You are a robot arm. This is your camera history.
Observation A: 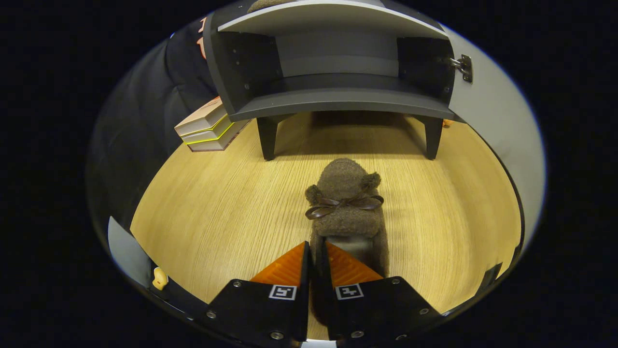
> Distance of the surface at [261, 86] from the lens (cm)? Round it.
24 cm
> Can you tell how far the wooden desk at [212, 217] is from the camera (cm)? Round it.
22 cm
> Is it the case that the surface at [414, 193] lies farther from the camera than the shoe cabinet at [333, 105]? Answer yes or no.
Yes
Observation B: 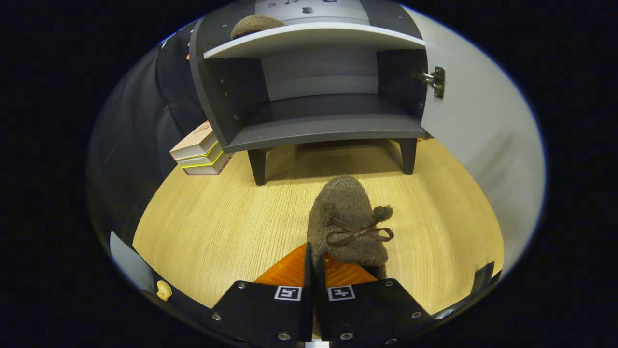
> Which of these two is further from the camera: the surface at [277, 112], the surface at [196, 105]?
The surface at [196, 105]
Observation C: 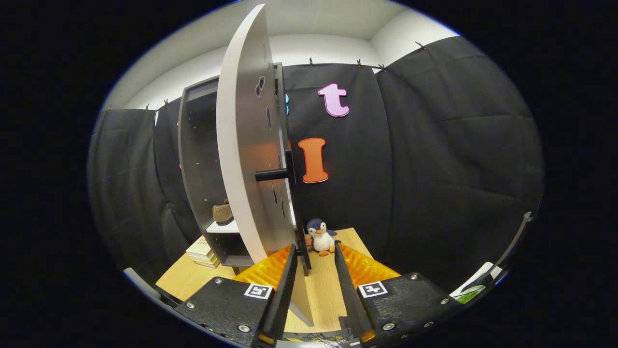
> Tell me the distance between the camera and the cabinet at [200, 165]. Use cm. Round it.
51 cm
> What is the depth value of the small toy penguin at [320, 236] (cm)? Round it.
72 cm
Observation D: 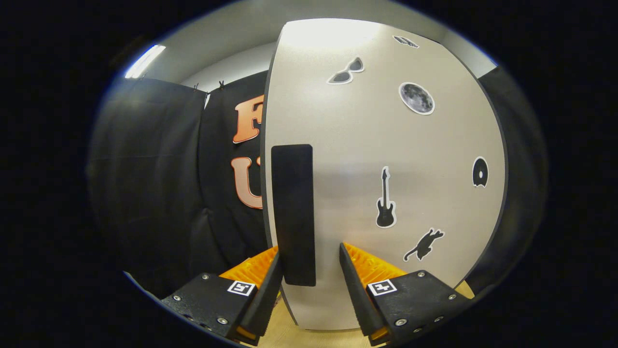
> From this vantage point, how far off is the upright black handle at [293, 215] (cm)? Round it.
12 cm
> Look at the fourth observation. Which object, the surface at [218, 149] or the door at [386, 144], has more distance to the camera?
The surface at [218, 149]
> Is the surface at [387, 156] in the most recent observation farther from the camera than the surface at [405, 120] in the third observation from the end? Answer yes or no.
No
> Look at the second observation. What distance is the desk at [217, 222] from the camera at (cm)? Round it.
25 cm
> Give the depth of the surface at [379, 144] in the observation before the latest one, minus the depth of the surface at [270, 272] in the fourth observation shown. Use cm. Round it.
82 cm
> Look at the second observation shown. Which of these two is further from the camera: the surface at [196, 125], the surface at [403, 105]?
The surface at [196, 125]
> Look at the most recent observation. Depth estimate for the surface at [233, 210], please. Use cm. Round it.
60 cm
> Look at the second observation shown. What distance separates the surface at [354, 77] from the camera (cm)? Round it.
32 cm
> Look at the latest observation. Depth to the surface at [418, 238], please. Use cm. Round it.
13 cm
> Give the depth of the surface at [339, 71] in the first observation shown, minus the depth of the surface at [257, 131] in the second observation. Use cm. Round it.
8 cm
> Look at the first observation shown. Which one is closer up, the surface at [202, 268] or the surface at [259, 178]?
The surface at [202, 268]
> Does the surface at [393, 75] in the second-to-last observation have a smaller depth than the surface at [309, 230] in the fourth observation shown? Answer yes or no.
No
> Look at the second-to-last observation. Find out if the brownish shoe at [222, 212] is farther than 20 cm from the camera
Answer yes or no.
Yes
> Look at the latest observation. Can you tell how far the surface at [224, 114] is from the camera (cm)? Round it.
64 cm
